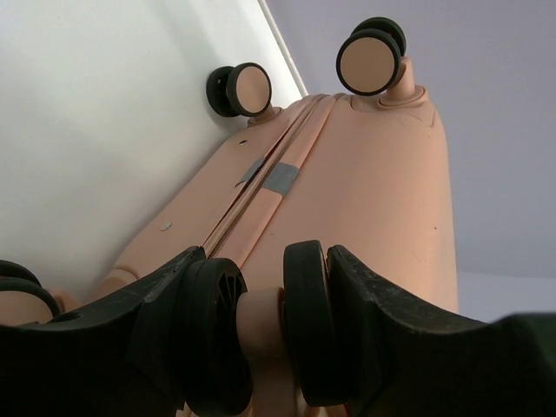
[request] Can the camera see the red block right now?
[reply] no
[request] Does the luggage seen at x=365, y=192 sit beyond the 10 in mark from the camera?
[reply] no
